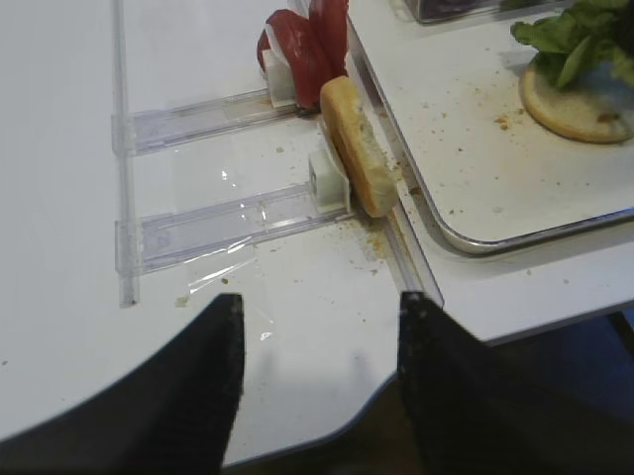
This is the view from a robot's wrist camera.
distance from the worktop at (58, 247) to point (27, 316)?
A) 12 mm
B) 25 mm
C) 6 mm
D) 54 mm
D)
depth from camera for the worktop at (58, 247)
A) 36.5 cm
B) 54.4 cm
A)
